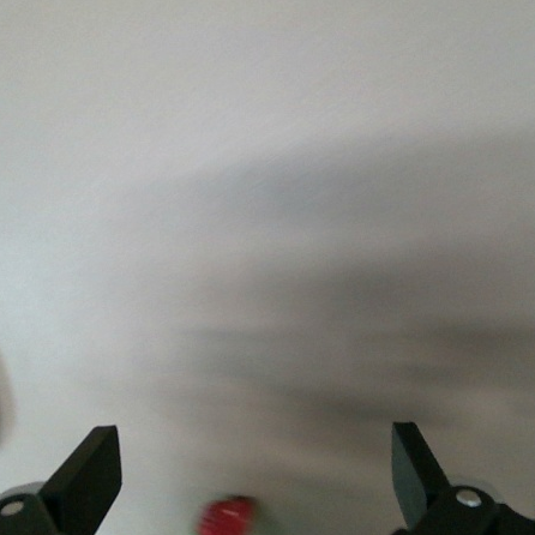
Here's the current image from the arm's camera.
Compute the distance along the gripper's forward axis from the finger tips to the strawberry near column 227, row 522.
3.4 inches
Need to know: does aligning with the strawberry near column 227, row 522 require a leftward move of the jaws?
yes
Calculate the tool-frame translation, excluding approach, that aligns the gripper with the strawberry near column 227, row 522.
0.9 inches to the left and 3.8 inches down
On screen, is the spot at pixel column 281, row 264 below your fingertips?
no
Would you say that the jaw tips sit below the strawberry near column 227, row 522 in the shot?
no
